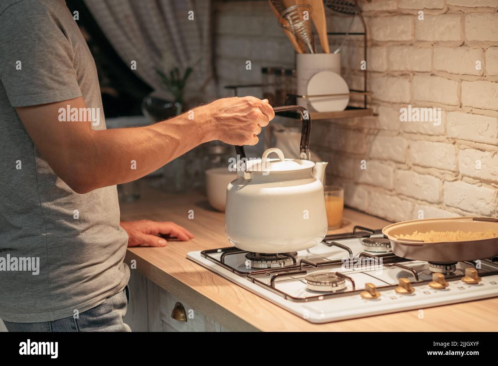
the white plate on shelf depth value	7.7ft
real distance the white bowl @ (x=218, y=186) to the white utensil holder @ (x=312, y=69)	1.3ft
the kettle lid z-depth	6.5ft
